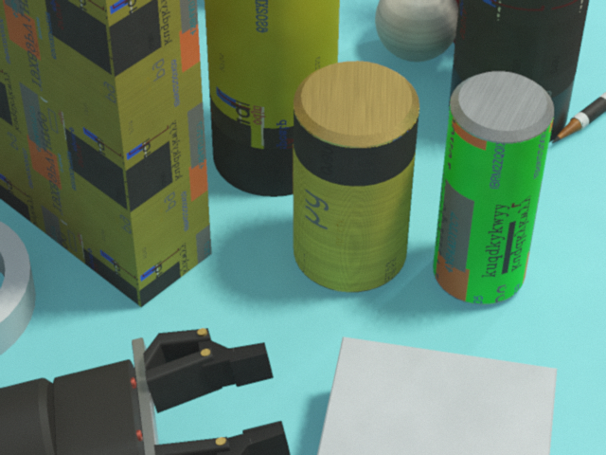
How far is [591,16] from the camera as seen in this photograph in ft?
3.314

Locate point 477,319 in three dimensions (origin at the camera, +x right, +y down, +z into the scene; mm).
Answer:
(98, 52, 827)

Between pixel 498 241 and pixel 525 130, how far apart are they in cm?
7.7

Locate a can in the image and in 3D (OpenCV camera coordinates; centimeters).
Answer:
[353, 174], at (2.6, -2.7, 76.6)

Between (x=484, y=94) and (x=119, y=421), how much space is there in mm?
251

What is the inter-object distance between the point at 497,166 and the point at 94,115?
205 millimetres

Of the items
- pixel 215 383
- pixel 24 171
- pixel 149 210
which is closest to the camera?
pixel 215 383

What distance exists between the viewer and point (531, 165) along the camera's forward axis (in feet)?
2.478

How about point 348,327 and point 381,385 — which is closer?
point 381,385

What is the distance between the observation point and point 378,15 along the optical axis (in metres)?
0.954

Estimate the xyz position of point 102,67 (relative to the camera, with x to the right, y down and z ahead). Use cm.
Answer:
(-9.6, -7.7, 70.8)

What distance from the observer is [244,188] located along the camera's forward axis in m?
0.891

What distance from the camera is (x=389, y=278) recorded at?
83.8cm

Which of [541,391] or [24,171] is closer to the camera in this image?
[541,391]

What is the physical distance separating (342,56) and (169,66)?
266 millimetres

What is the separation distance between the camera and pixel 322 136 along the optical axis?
2.477 ft

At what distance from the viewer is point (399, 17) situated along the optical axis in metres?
0.939

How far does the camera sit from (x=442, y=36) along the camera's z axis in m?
0.945
